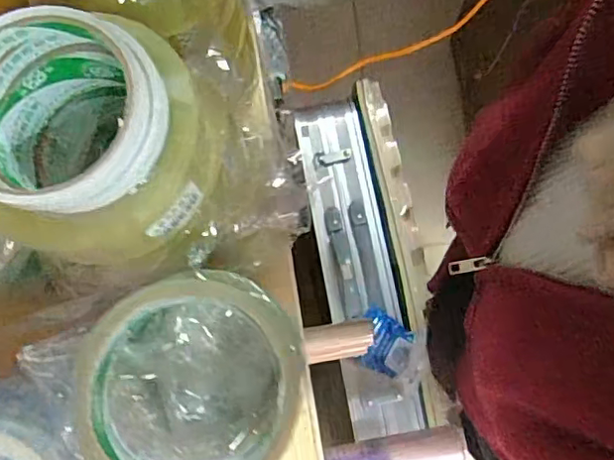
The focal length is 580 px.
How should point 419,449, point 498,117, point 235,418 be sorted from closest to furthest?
point 235,418 → point 498,117 → point 419,449

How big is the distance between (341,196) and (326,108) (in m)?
0.157

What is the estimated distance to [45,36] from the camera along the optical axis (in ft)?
0.864

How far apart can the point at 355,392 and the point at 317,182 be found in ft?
1.008

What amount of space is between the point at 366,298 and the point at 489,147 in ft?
1.524

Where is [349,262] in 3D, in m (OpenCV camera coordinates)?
(0.062, 0.047, 0.843)

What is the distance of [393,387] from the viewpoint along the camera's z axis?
0.804 metres

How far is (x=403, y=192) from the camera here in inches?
34.79

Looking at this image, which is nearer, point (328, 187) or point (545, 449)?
point (545, 449)

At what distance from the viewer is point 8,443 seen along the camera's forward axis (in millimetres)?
281

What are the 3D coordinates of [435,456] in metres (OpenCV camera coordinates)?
(0.144, 0.254, 0.649)

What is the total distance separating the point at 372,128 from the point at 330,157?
0.094 meters

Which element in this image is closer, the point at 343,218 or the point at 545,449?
the point at 545,449

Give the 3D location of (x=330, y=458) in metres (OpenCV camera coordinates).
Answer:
(0.027, 0.256, 0.648)

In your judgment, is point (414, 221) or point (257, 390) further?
point (414, 221)

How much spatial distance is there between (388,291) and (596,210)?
1.937 ft

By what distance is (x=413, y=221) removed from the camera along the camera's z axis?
87.4 cm

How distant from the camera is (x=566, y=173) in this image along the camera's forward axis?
272mm

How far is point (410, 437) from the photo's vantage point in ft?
2.178

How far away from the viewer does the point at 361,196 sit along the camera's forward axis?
87.7 cm

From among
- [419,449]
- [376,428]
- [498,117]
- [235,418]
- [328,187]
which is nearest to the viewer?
[235,418]

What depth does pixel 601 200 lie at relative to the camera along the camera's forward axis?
0.246 meters
